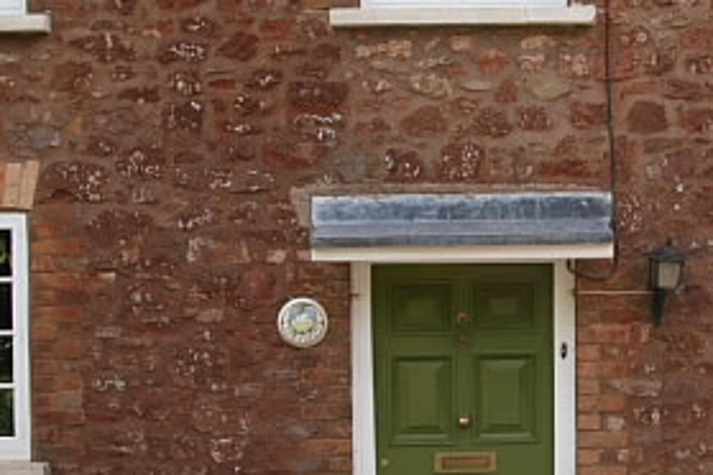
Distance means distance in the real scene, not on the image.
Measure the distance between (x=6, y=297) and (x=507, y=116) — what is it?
125 inches

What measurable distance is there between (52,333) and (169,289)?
2.42 ft

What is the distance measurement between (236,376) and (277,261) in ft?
2.36

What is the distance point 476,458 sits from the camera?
8.88 m

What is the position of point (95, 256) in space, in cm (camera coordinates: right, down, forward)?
(-153, 11, 890)

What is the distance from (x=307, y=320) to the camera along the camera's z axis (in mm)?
8771

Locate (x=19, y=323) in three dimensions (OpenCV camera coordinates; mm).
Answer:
(-1991, 506, 8980)

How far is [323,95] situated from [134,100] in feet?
3.67

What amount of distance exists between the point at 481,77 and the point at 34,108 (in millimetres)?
2642

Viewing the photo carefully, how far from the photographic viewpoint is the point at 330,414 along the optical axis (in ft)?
28.9

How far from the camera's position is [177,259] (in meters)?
8.87

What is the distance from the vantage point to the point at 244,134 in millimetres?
8821

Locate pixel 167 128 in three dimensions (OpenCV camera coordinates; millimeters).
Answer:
(-1111, -642, 8872)

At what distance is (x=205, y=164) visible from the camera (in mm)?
8848

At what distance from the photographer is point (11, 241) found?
899 cm

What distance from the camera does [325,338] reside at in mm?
8787

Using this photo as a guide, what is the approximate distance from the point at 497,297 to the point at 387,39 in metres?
1.68

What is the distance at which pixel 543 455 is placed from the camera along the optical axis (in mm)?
8874
